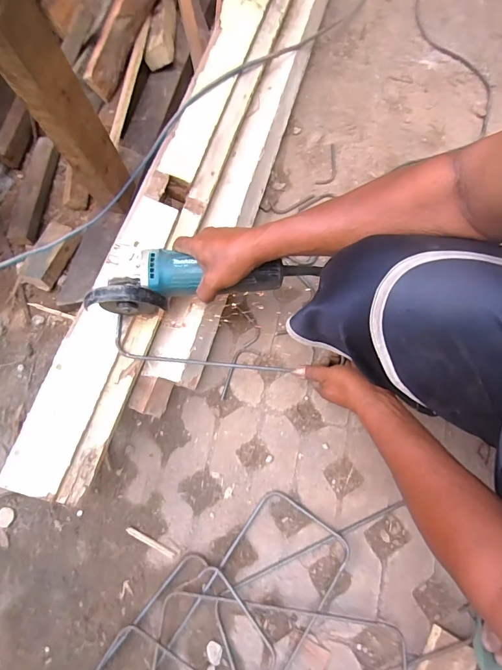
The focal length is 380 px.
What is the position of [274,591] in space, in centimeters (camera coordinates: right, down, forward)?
(3.6, 39.4, 58.8)

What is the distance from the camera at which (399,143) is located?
31.32 inches

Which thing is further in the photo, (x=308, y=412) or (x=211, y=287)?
(x=308, y=412)

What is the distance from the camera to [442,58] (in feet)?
2.758

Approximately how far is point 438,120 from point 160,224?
0.632 m

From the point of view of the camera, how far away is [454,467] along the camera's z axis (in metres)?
0.389

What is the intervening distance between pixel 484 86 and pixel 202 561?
107.2 cm

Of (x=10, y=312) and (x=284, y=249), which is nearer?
(x=284, y=249)

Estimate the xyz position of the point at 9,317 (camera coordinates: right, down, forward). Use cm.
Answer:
(-47.1, -3.5, 74.6)

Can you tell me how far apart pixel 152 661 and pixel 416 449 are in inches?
20.33

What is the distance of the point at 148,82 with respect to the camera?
0.822 metres

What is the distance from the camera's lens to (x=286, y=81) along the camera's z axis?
30.37 inches

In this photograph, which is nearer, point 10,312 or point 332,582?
point 332,582

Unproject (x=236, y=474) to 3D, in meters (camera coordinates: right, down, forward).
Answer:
(-0.024, 0.235, 0.643)

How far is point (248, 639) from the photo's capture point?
1.864ft

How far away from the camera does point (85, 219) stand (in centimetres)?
80.3

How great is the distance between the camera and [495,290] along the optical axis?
1.133 feet

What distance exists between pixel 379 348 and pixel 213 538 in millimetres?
443

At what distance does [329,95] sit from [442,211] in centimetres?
61.8

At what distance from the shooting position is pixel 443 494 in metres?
0.368

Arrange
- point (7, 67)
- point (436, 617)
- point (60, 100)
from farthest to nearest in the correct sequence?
point (436, 617), point (60, 100), point (7, 67)

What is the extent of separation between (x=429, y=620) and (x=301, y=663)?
197 mm

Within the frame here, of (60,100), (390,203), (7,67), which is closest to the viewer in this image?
(390,203)
